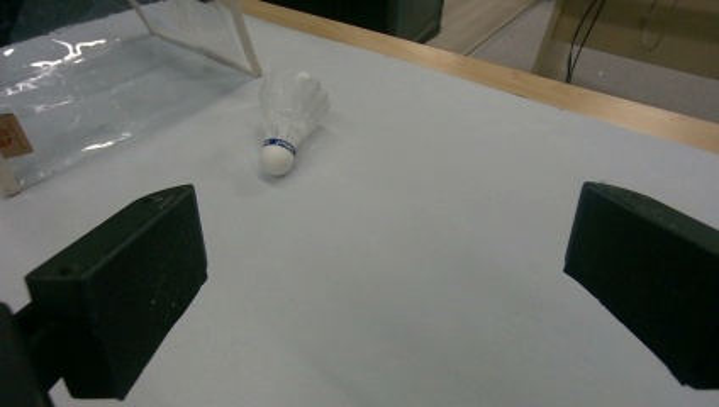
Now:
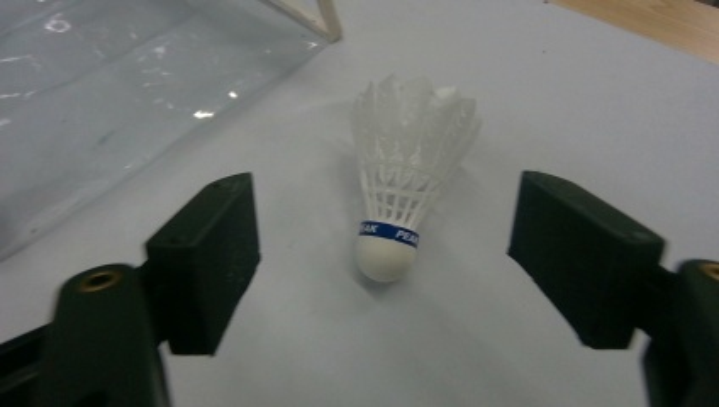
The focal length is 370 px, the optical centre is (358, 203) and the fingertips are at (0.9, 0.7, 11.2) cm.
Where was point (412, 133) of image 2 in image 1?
[286, 94]
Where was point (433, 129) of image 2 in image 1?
[296, 92]
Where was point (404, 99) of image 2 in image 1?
[285, 81]
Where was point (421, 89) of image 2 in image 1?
[293, 75]
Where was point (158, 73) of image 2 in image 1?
[138, 94]
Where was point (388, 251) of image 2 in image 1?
[277, 152]
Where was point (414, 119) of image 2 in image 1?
[286, 88]
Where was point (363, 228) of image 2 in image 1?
[264, 143]
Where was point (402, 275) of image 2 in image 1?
[287, 171]
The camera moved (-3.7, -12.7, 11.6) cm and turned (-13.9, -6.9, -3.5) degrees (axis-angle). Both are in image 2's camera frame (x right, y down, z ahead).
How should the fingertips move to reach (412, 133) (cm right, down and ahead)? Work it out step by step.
Same point in image 1: (286, 94)
Lens distortion: small
Without the rotation = (286, 94) rotated by (13.9, 6.9, 3.5) degrees = (336, -14)
Parallax in y = -14 − 133 = -147 px
Pixels from centre = -14 − 203 = -217 px
Depth = (focal length × move down − pixels from centre × move ahead) / parallax = (370 × (-12.7) − (-217) × 11.6) / (-147) = (-4699 − (-2517.2)) / (-147) = -2181.8 / (-147) = 14.8 cm
Right of the camera = (x − centre x) × depth / focal length = (412 − 358) × 14.8 / 370 = 2.2 cm
Down from the camera = (y − centre y) × depth / focal length = (133 − 203) × 14.8 / 370 = -2.8 cm
From the fingertips = (right, down, depth) − fingertips = (2.2, -2.8, 14.8) − (0.9, 0.7, 11.2) = (1.3, -3.5, 3.6) cm
Between the fingers? no
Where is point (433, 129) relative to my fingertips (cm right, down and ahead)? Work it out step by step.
Same point in image 1: (296, 92)
Lens distortion: small
Without the rotation = (296, 92) rotated by (13.9, 6.9, 3.5) degrees = (347, -16)
Parallax in y = -16 − 129 = -145 px
Pixels from centre = -16 − 203 = -219 px
Depth = (focal length × move down − pixels from centre × move ahead) / parallax = (370 × (-12.7) − (-219) × 11.6) / (-145) = (-4699 − (-2540.4)) / (-145) = -2158.6 / (-145) = 14.9 cm
Right of the camera = (x − centre x) × depth / focal length = (433 − 358) × 14.9 / 370 = 3.0 cm
Down from the camera = (y − centre y) × depth / focal length = (129 − 203) × 14.9 / 370 = -3.0 cm
From the fingertips = (right, down, depth) − fingertips = (3.0, -3.0, 14.9) − (0.9, 0.7, 11.2) = (2.1, -3.7, 3.7) cm
Between the fingers? no
